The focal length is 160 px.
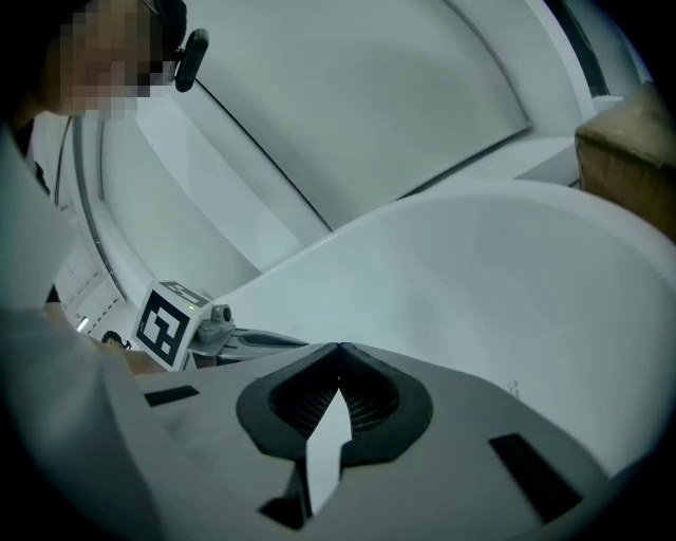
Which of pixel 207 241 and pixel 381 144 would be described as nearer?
pixel 381 144

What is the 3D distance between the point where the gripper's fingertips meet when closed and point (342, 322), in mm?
334

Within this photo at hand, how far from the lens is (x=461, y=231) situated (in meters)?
0.257

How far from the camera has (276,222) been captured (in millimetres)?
407

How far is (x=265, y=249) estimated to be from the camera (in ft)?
1.533

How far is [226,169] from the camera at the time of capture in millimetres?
330

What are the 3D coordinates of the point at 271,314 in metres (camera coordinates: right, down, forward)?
(-0.230, 0.153, 0.516)

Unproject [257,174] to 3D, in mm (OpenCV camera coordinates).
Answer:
(-239, -280, 398)

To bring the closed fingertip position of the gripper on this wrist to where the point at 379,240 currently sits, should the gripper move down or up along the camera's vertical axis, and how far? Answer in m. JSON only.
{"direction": "up", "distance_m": 0.111}

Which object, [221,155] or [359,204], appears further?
[359,204]

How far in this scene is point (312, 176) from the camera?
0.474 meters

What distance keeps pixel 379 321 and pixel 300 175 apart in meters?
0.508

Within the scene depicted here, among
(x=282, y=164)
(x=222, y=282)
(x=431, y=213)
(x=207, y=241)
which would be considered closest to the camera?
(x=431, y=213)

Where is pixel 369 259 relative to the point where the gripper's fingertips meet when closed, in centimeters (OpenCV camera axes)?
(6.9, -7.5, 21.5)

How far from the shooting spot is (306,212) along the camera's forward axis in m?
0.531

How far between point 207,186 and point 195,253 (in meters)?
0.612

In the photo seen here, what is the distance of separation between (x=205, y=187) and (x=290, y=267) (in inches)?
14.60

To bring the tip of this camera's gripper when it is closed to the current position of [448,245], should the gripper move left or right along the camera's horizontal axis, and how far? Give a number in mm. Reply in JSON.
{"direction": "right", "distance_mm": 218}

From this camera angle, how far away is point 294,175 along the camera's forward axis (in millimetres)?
482

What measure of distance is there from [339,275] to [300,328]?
10.79 inches

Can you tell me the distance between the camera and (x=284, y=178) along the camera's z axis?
509 mm

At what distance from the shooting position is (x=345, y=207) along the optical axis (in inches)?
20.36

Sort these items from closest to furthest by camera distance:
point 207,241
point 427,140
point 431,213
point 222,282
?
1. point 431,213
2. point 427,140
3. point 207,241
4. point 222,282

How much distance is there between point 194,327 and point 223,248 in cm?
74.6

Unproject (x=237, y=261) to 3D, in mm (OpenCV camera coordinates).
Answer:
(-505, -43, 716)

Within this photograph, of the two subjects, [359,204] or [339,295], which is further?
[359,204]

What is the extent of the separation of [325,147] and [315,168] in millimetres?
74
